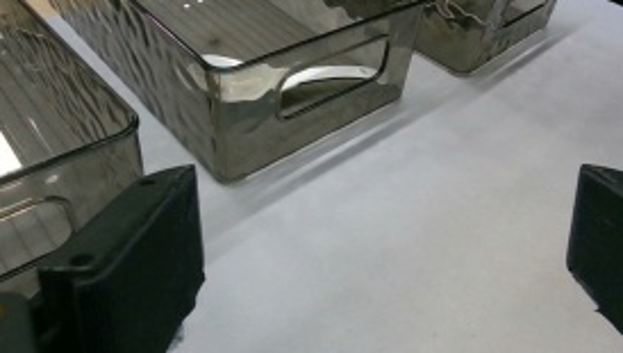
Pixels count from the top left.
### Which is further into the scene, point (367,58) or point (158,30)?
Point (367,58) is farther.

### Pick the farther one: point (162,105) or point (223,237).
It would be point (162,105).

### What distance separates point (255,10) from point (367,58)?
Around 14.2 cm, point to point.

### farther from camera: point (285,51) than point (255,10)?
no

### Tell me the distance from the viewpoint to point (369,306).
Around 23.2 cm.

### Measure the straight-line distance from point (158,30) to point (369,306).
About 17.1 cm.

